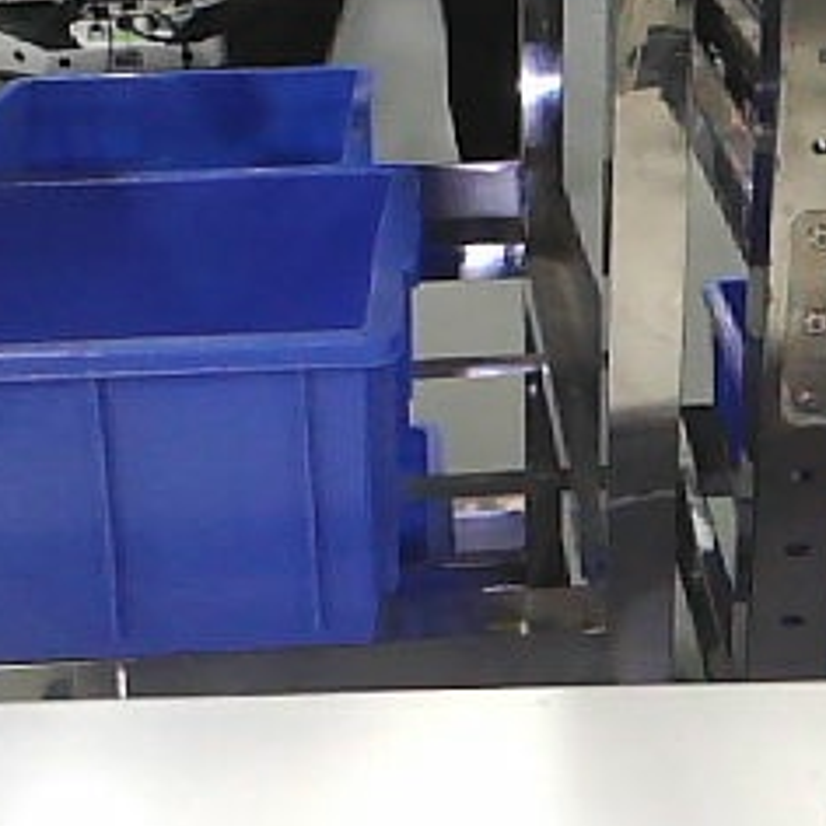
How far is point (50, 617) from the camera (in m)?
0.881
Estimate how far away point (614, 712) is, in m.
0.783
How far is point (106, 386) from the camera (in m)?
0.839
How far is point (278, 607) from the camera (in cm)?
88.6
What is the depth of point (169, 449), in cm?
85.7
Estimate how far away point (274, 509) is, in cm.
87.2
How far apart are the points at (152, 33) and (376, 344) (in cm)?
242.2
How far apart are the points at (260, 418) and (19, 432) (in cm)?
11.9
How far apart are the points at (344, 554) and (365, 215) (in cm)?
33.7
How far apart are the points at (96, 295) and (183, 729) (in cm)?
45.3
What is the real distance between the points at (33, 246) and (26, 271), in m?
0.019
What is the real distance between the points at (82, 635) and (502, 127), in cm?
186.3
